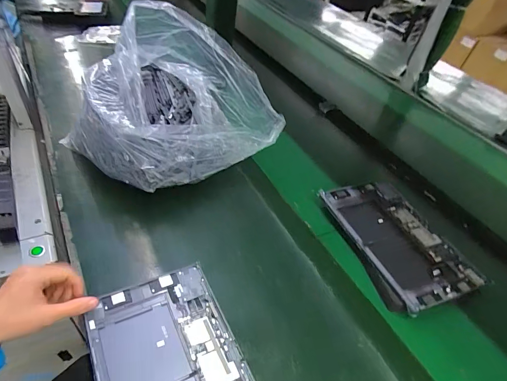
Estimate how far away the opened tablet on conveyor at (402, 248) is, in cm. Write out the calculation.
Endpoints: (332, 189), (445, 303)
Physical size ≈ 28.4 cm
Apparent size = √((445 − 332)² + (303 − 189)²) = 161 px
Focal length ≈ 310 px
Depth = focal length × physical size / apparent size = 310 × 28.4 / 161 = 54.7 cm
